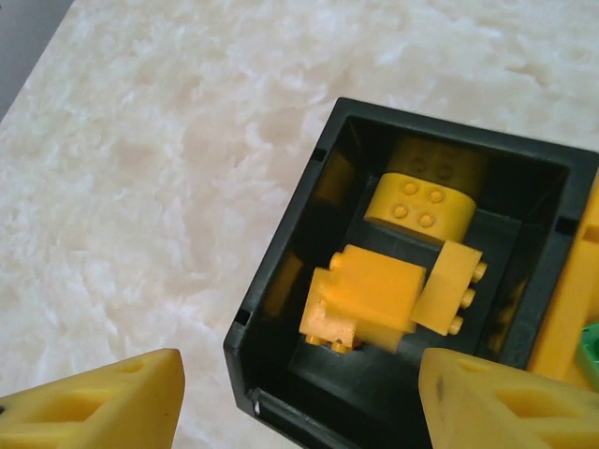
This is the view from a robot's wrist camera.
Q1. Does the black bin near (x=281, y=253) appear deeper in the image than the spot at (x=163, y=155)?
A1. no

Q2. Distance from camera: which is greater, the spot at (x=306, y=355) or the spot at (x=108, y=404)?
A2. I'd go with the spot at (x=306, y=355).

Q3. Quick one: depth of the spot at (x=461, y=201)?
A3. Around 21.8 cm.

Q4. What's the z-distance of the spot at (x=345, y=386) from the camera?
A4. Roughly 22.7 cm.

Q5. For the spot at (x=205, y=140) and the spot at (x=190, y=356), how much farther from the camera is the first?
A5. 5.1 cm farther.

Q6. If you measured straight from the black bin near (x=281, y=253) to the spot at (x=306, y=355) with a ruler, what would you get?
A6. About 9.2 cm, straight-line.

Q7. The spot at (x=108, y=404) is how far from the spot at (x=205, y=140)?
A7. It comes to 28.1 cm.

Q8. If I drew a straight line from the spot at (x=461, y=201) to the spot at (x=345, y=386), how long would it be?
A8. Estimated: 13.3 cm.

